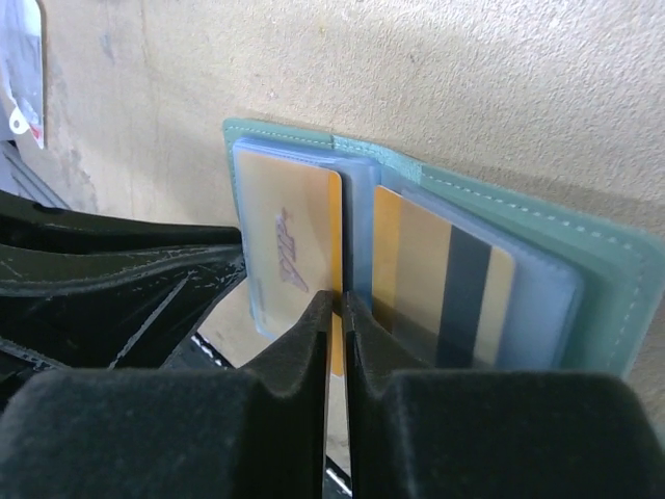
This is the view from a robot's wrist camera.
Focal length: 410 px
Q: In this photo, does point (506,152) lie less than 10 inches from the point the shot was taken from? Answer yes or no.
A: Yes.
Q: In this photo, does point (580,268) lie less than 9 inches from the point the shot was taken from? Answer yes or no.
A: Yes.
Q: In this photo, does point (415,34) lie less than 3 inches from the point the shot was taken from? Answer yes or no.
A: No.
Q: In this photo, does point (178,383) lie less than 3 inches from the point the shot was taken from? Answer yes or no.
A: Yes.
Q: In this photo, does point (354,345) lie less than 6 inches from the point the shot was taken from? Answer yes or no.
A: Yes.
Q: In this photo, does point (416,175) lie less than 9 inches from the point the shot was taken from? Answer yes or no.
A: Yes.
